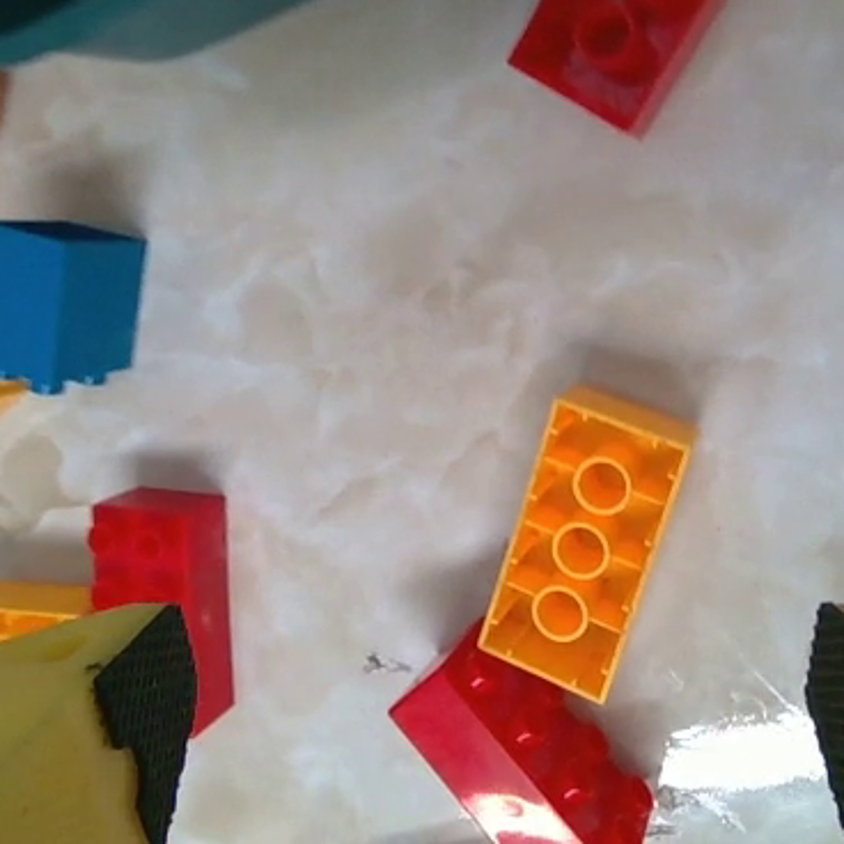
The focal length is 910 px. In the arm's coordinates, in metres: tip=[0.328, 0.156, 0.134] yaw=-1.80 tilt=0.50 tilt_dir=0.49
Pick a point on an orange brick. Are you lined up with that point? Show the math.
Orange brick: at (585, 544)
Where the gripper would land: (671, 433)
Offset right in the image: about -0.020 m
Offset up in the image: about -0.028 m
Image right, in the arm's axes = (cos(yaw), sin(yaw)) = (cos(-1.80), sin(-1.80)) = (-0.227, -0.974)
Image up, in the arm's axes = (-sin(yaw), cos(yaw)) = (0.974, -0.227)
Move = offset right * image right + offset up * image up = -0.020 * (-0.227, -0.974) + (-0.028) * (0.974, -0.227) = (-0.023, 0.026) m
New position = tip + move = (0.328, 0.156) + (-0.023, 0.026) = (0.305, 0.182) m
Length of the move = sqrt((-0.023)^2 + 0.026^2) = 0.035 m
Lined up (within 0.02 m)? 0.035 >= 0.02, so no
